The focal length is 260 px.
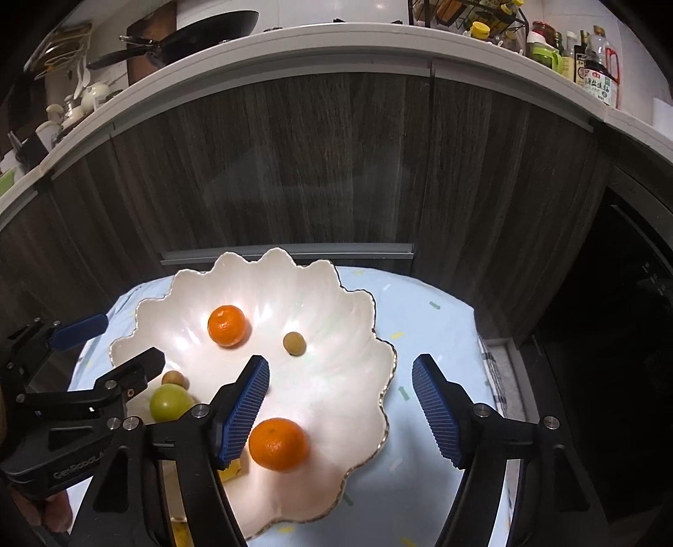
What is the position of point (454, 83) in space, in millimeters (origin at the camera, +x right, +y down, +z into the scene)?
(164, -295, 257)

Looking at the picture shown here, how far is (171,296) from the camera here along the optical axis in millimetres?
257

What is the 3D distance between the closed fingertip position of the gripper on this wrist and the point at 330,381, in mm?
116

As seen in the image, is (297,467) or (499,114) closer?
(297,467)

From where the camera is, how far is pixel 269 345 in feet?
0.878

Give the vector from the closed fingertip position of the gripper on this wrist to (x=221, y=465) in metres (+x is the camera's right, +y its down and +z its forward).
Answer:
(-0.037, 0.016, -0.070)

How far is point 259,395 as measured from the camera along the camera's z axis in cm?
10.0

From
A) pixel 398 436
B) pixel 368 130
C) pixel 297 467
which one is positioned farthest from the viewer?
pixel 368 130

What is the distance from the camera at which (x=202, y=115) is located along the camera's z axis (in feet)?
0.983

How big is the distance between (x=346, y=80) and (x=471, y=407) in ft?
1.268

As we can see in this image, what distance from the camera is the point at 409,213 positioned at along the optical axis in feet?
1.396

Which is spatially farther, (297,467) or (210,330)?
(210,330)

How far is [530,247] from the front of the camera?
17.53 inches

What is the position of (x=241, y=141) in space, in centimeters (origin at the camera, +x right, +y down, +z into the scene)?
(-15.5, -23.4, 33.9)

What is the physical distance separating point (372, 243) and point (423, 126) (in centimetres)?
23.2

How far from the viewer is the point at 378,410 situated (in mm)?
165

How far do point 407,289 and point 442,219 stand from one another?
19.6cm

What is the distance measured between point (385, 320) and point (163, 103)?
1.596ft

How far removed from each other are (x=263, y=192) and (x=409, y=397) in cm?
37.8

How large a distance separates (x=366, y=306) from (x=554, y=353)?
1.968 feet

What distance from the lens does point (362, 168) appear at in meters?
0.373

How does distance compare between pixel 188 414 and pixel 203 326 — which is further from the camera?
pixel 203 326

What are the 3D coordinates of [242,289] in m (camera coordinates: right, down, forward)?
(-0.112, -0.001, 0.284)

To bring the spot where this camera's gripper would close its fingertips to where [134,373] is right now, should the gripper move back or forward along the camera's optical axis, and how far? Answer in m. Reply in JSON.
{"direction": "back", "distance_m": 0.026}

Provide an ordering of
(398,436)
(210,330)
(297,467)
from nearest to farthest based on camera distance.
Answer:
(297,467), (398,436), (210,330)

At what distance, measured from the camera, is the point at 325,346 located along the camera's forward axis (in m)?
0.253

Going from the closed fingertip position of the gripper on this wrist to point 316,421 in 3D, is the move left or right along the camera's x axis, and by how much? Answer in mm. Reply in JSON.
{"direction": "left", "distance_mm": 22}
